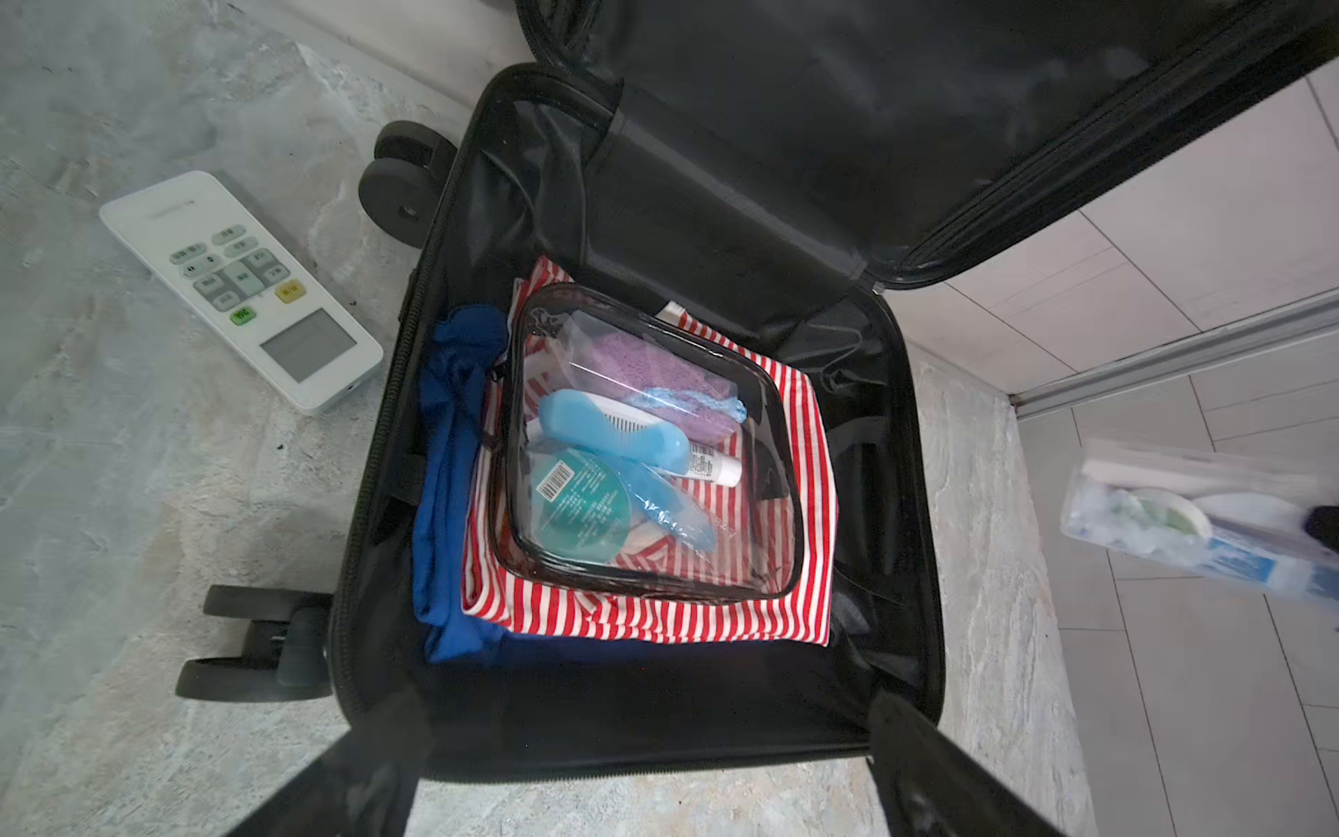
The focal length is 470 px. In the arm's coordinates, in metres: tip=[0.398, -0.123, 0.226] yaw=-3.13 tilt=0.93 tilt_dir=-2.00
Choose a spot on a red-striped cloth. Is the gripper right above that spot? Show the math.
Red-striped cloth: pixel (509, 600)
Going straight down, the gripper lands at: (486, 659)
Gap right in the picture: about 0.005 m
Gap up in the picture: about 0.024 m
Picture right, in the arm's axes = (cos(yaw), sin(yaw)) = (cos(-3.13), sin(-3.13)) = (-1.000, -0.012)
Picture up, in the arm's axes = (-sin(yaw), cos(yaw)) = (0.012, -1.000)
Move = gap right * picture right + gap up * picture up = 0.005 * (-1.000, -0.012) + 0.024 * (0.012, -1.000) = (-0.005, -0.024) m
Target = tip + move = (0.398, -0.123) + (-0.005, -0.024) = (0.393, -0.147) m
Distance to move = sqrt((-0.005)^2 + (-0.024)^2) = 0.025 m
Lined up (within 0.02 m)? 0.025 >= 0.02, so no
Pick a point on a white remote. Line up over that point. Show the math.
White remote: pixel (183, 224)
Going straight down, the gripper lands at: (486, 659)
Gap right in the picture: about -0.163 m
Gap up in the picture: about 0.197 m
Picture right, in the arm's axes = (cos(yaw), sin(yaw)) = (cos(-3.13), sin(-3.13)) = (-1.000, -0.012)
Picture up, in the arm's axes = (-sin(yaw), cos(yaw)) = (0.012, -1.000)
Move = gap right * picture right + gap up * picture up = -0.163 * (-1.000, -0.012) + 0.197 * (0.012, -1.000) = (0.165, -0.195) m
Target = tip + move = (0.398, -0.123) + (0.165, -0.195) = (0.563, -0.318) m
Distance to move = sqrt(0.165^2 + (-0.195)^2) = 0.255 m
Lined up to begin with (within 0.02 m)? 0.255 >= 0.02, so no
